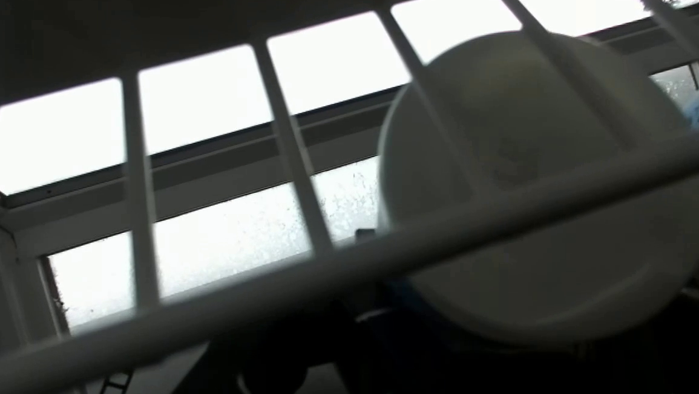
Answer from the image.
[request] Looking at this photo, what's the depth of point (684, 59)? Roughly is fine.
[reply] 54cm
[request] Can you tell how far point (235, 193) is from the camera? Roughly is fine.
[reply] 49cm
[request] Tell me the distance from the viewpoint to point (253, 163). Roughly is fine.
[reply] 49cm
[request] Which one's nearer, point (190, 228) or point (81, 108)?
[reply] point (81, 108)
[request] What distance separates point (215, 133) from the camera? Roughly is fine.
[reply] 47cm
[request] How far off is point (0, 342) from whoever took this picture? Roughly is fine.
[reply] 43cm
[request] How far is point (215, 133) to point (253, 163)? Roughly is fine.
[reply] 5cm
